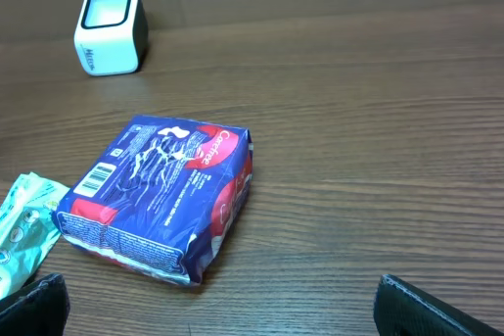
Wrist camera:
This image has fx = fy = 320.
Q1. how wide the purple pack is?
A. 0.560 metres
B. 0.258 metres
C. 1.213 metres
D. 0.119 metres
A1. D.

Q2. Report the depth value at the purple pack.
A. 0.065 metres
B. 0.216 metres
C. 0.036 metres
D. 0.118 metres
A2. B.

